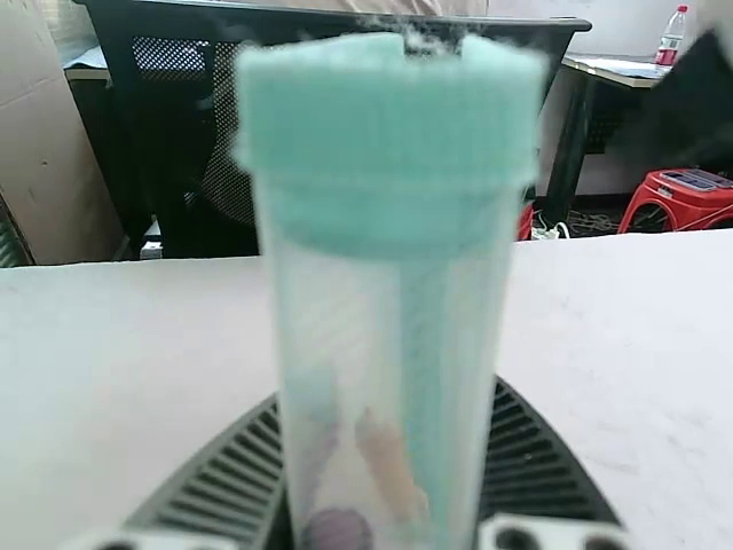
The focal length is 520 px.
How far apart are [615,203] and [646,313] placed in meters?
2.119

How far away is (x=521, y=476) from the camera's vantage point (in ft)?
0.401

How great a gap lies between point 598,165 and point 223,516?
2.377 m

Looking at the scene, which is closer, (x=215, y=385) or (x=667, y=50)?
(x=215, y=385)

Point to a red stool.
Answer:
[682, 195]

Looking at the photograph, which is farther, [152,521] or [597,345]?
[597,345]

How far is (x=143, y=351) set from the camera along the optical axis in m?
0.362

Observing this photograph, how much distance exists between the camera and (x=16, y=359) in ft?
1.188

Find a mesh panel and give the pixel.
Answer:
[172, 115]

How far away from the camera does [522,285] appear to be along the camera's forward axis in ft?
1.333

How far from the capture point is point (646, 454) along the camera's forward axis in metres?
0.266

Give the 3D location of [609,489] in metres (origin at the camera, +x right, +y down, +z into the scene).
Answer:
(0.116, 0.102, 0.250)

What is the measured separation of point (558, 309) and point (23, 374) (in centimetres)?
37.3

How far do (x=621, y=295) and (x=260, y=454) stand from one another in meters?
0.341

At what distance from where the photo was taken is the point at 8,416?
31.3 centimetres

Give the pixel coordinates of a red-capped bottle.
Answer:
(670, 34)

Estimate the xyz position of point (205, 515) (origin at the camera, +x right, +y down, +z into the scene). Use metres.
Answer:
(-0.035, 0.052, 0.113)

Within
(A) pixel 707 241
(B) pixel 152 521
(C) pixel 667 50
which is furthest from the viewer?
(C) pixel 667 50

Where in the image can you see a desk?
[624,72]

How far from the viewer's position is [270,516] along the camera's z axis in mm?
113

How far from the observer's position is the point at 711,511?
0.237 metres
